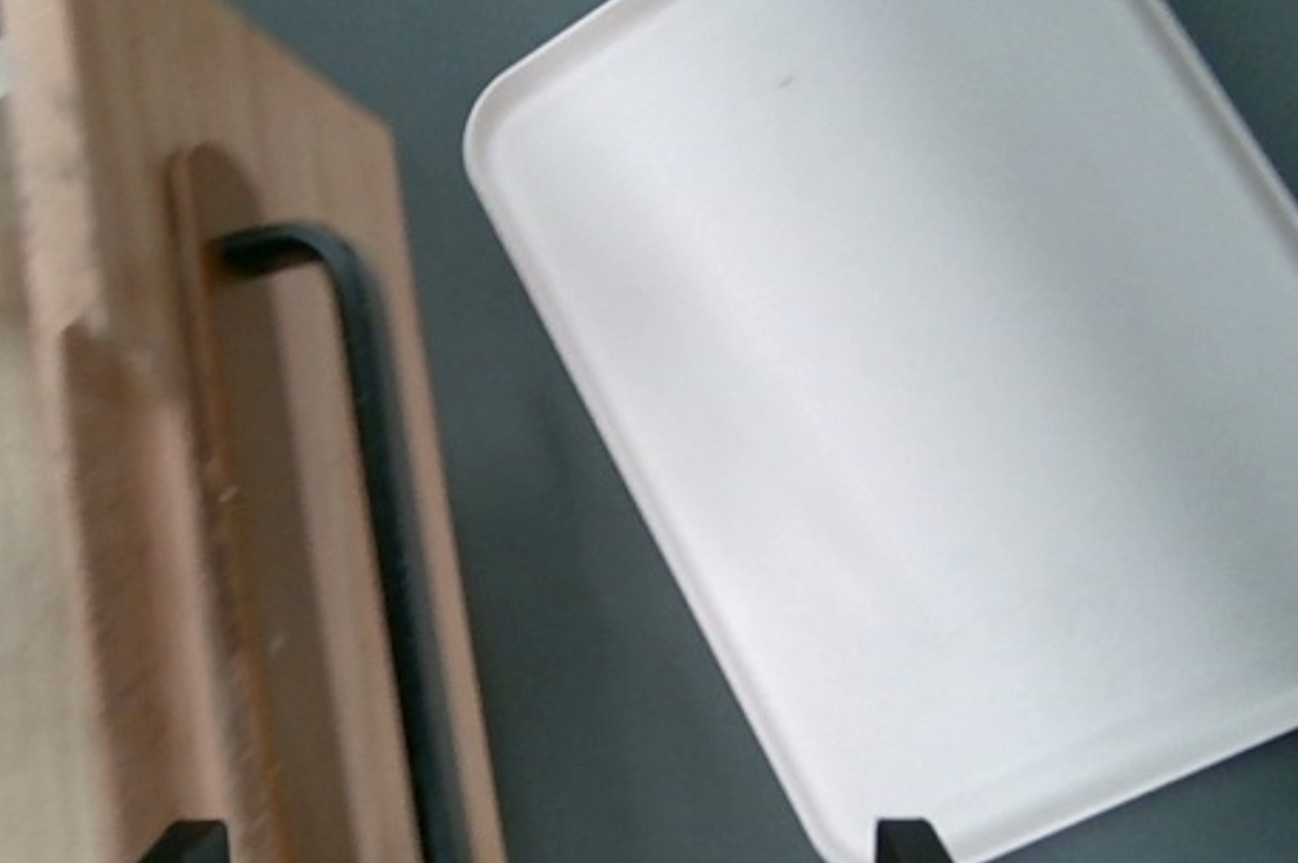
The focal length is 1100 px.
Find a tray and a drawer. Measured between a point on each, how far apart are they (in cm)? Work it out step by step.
Tray: pixel (1046, 489), depth ≈ 43.1 cm
Drawer: pixel (38, 603), depth ≈ 31.1 cm
Gap in the image plane ≈ 33.7 cm
Depth gap = 43.1 - 31.1 = 12.0 cm
Distance = √(gap in the image plane² + depth gap²) = √(33.7² + 12.0²) = 35.8 cm
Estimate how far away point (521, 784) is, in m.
0.487
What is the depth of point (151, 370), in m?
0.203
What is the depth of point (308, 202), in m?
0.273
